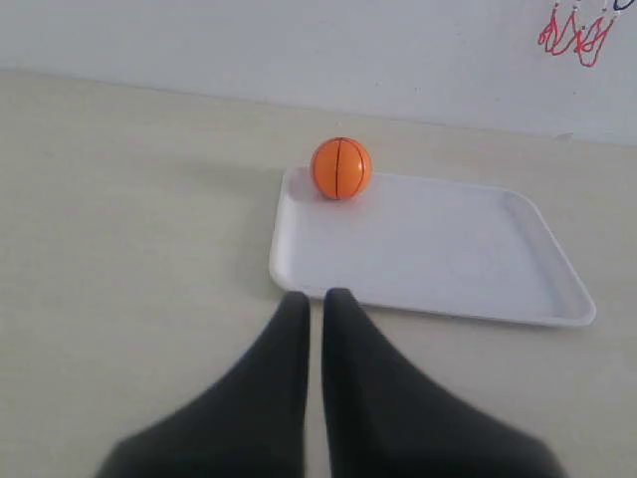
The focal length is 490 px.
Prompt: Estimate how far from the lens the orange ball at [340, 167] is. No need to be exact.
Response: Around 45 cm

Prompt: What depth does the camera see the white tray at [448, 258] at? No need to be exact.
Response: Around 44 cm

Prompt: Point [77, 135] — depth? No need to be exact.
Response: Around 53 cm

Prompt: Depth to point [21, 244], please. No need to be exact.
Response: Around 39 cm

